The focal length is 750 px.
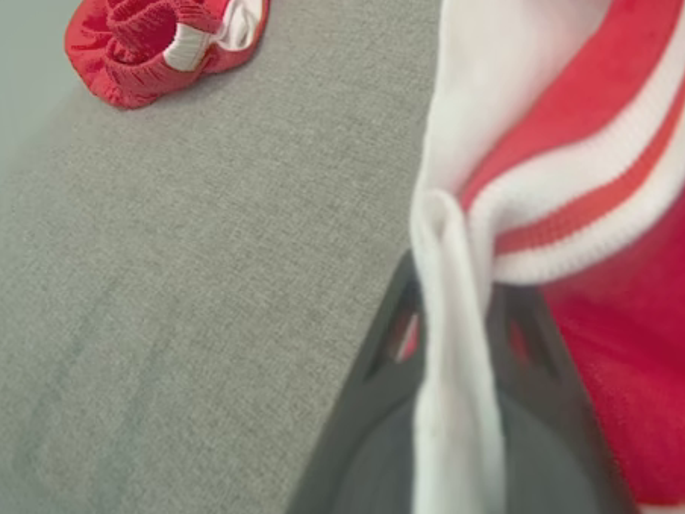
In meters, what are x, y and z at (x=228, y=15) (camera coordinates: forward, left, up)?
(0.382, 0.058, 0.123)

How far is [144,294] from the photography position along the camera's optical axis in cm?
33.0

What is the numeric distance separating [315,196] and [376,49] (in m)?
0.078

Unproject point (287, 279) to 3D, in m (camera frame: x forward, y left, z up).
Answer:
(0.282, 0.020, -0.008)

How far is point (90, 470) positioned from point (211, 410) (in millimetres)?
63

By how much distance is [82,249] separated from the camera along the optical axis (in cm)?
37.7

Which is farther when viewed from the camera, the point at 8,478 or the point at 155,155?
the point at 155,155

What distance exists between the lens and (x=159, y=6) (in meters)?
0.369

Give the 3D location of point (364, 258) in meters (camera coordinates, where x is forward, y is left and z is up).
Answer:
(0.264, -0.008, 0.000)

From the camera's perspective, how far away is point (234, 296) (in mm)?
296

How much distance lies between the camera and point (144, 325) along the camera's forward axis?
1.059 feet

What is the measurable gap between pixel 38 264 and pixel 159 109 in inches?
3.90

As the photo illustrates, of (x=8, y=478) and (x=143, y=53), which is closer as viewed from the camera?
(x=8, y=478)

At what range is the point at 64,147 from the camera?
442 mm

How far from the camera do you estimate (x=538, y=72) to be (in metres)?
0.107

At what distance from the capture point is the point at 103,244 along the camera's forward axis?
0.367m

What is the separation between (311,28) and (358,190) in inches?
4.83

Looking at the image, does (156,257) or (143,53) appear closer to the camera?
(156,257)

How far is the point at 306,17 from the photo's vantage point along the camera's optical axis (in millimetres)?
374

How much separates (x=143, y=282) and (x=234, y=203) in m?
0.053

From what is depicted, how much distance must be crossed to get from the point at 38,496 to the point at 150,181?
145mm
